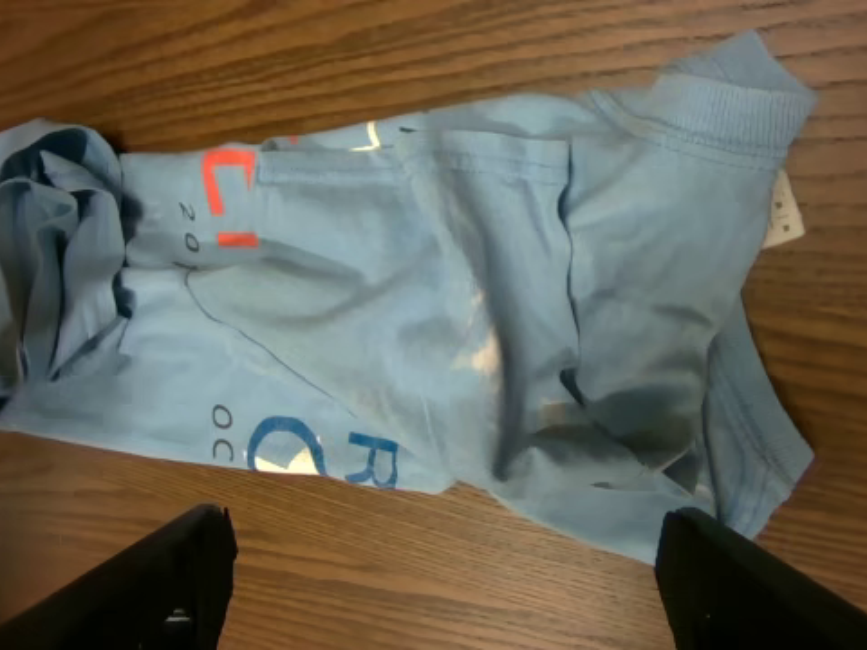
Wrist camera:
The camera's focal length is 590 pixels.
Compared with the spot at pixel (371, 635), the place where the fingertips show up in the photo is higher.
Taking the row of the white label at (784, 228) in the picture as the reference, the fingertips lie below it.
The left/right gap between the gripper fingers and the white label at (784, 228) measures 123 millimeters to the right.
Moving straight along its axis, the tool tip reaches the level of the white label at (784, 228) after 136 millimeters.
